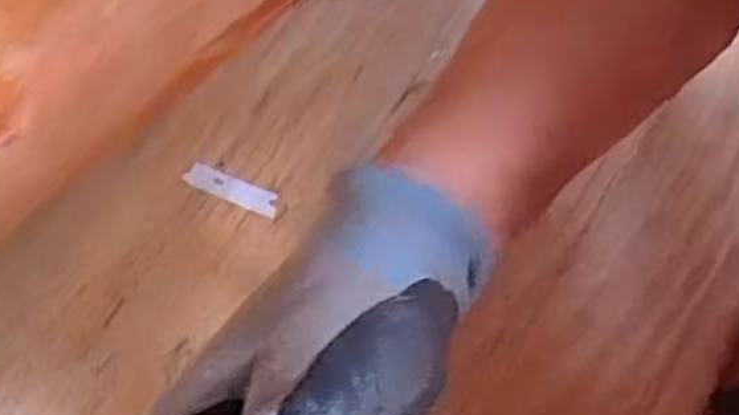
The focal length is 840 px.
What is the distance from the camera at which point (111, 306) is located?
40.8 cm

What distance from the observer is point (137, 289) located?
16.31 inches

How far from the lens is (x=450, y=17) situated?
509 mm

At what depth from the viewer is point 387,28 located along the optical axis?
499 mm

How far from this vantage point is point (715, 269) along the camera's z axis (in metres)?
0.501

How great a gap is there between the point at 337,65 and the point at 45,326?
21.5 centimetres

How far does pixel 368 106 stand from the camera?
1.570ft

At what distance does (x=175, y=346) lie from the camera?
1.336ft

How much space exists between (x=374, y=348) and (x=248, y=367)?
33mm

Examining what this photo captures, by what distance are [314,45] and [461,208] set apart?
246mm

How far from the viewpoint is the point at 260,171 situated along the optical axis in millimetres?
453

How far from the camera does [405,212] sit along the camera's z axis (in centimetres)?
25.1

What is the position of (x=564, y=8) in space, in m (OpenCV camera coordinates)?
(0.068, -0.072, 0.317)

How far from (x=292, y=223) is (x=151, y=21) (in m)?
0.147

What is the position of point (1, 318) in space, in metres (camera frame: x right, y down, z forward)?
(-0.184, 0.056, 0.399)

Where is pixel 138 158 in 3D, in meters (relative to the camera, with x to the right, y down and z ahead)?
(-0.126, -0.027, 0.442)
